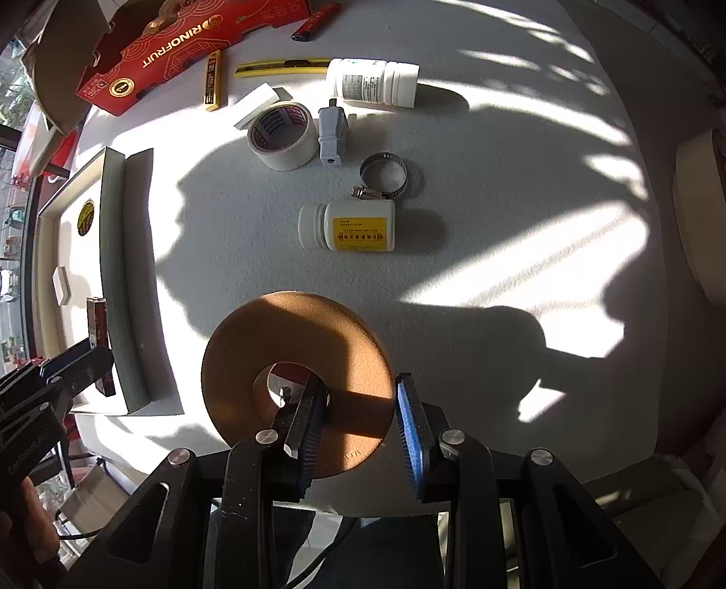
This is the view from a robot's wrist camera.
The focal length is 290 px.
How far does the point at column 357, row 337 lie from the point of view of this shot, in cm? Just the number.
10.7

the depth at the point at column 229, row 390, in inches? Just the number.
4.3

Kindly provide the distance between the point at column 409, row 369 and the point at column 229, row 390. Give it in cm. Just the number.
13.9

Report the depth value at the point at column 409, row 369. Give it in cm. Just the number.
21.3

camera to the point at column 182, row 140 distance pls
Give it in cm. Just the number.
23.0

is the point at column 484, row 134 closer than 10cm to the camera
no

